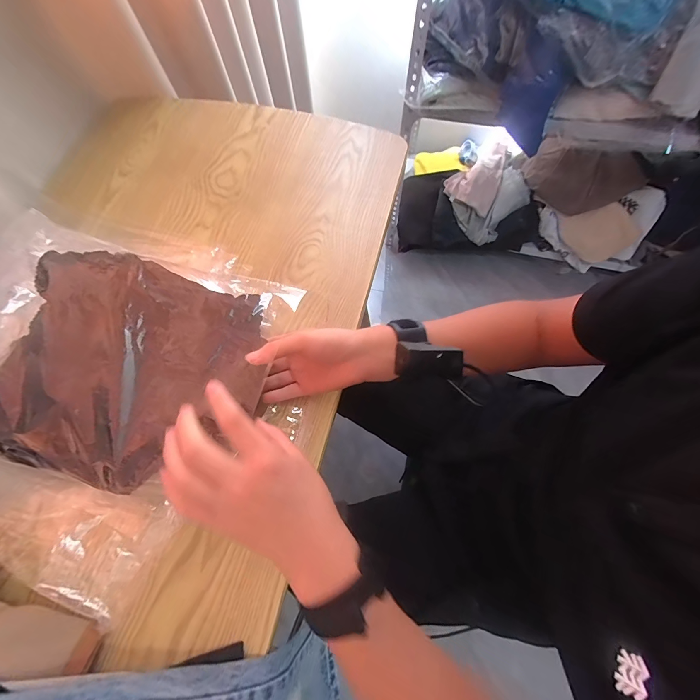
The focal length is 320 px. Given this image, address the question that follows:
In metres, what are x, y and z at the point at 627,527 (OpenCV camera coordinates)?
(0.190, 0.121, 0.216)

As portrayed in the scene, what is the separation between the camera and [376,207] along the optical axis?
0.52m

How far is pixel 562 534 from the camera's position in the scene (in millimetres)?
292

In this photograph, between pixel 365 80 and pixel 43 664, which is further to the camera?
pixel 365 80

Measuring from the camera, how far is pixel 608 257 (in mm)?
1139

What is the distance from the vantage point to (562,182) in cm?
105.1

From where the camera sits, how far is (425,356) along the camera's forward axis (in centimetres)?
30.5

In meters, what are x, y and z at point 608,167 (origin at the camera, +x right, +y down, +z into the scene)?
(0.839, -0.591, 1.026)

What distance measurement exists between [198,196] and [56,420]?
0.40 m

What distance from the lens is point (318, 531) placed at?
0.24 metres

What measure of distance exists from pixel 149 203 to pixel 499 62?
780 mm

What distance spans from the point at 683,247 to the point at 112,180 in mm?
1589

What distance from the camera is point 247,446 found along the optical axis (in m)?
0.24

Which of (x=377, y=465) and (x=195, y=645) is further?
(x=377, y=465)

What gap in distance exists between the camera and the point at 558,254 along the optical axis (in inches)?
47.01

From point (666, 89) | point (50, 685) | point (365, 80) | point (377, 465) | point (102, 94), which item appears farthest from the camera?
point (365, 80)

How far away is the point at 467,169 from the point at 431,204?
19.2 cm

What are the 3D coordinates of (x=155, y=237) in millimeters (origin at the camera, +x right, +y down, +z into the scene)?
(-301, -173, 489)

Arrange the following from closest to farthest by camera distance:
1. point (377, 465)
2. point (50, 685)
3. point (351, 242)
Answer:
point (50, 685), point (351, 242), point (377, 465)

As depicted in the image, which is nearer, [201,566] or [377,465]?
[201,566]

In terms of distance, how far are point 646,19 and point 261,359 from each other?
3.264ft

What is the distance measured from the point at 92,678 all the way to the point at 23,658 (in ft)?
0.20

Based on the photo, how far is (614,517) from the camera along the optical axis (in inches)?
9.02
